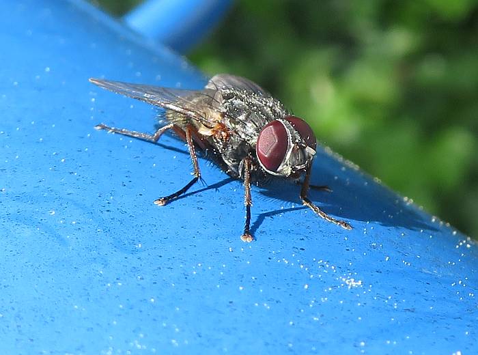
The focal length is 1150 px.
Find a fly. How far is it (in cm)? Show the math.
Position in the image: (231, 134)
Endpoints: (91, 78), (349, 226)
Apparent span = √((349 - 91)² + (226 - 78)²) = 297 px
True span ≈ 1.1 cm
Distance = focal length · true span / apparent span = 1150 · 1.1 / 297 = 4.3 cm
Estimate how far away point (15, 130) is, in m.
0.034
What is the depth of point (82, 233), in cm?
3.1
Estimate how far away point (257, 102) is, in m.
0.044
